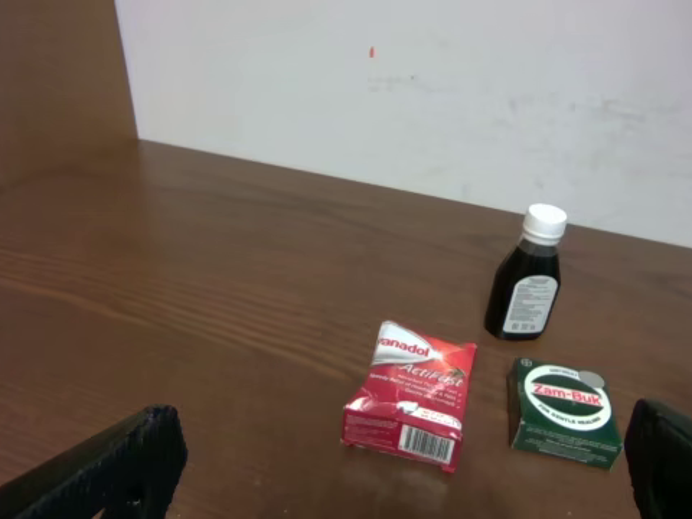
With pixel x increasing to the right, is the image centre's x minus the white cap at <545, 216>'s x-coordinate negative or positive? negative
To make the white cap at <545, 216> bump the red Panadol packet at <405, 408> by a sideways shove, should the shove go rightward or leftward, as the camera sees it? leftward
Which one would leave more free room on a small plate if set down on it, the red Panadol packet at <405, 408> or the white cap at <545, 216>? the white cap
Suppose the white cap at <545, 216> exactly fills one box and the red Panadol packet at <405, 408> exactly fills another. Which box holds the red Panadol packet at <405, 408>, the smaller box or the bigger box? the bigger box
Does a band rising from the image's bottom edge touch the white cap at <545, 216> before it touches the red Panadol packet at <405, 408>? no
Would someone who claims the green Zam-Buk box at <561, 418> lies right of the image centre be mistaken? no
